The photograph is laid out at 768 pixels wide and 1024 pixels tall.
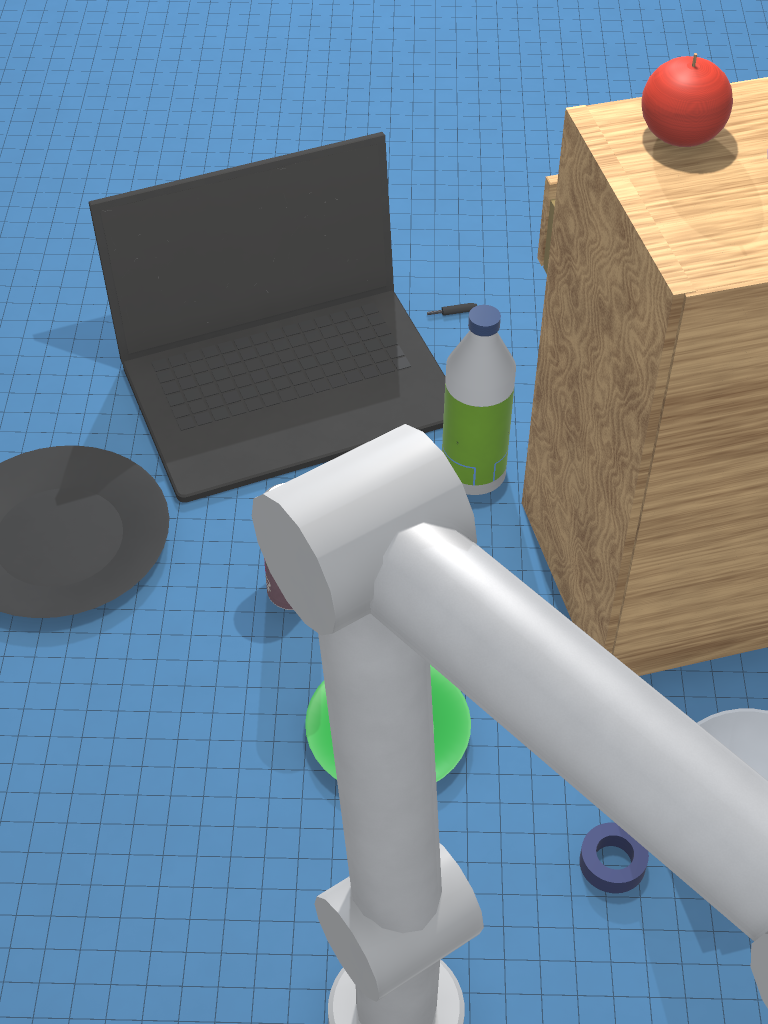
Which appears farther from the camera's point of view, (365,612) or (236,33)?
(236,33)

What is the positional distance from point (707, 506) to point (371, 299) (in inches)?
24.28

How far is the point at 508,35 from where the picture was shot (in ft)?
6.994

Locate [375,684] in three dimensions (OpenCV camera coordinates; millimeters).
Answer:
(-5, 95, 850)

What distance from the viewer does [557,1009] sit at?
123.2 centimetres

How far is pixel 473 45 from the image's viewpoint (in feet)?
6.941

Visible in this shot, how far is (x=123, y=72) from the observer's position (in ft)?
6.792

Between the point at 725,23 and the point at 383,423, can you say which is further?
the point at 725,23

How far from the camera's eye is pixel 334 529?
762 mm

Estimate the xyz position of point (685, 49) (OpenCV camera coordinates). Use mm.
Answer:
(413, -634, 2112)

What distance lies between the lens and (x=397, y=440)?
0.798 metres

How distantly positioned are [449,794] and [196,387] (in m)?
0.558

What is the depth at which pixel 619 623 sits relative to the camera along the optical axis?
4.477ft

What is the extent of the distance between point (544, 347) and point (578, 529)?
168 mm

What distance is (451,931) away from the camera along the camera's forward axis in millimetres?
1053

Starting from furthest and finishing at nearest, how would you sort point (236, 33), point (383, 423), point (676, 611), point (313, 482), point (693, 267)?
point (236, 33) > point (383, 423) > point (676, 611) > point (693, 267) > point (313, 482)

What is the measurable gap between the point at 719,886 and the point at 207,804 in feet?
2.353
